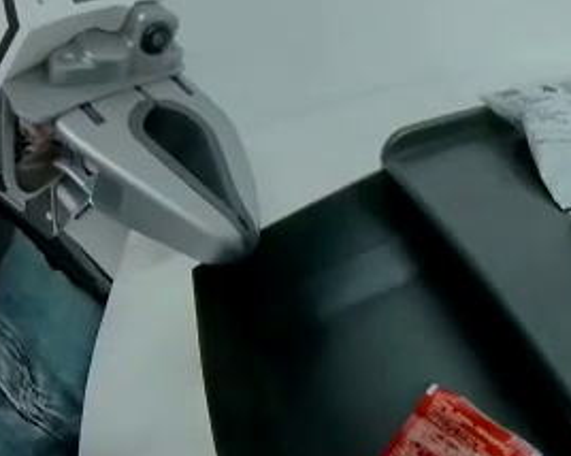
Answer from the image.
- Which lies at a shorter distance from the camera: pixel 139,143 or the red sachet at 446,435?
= red sachet at 446,435
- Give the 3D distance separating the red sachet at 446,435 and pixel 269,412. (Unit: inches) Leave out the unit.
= 4.0
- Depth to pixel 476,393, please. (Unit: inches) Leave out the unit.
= 4.8
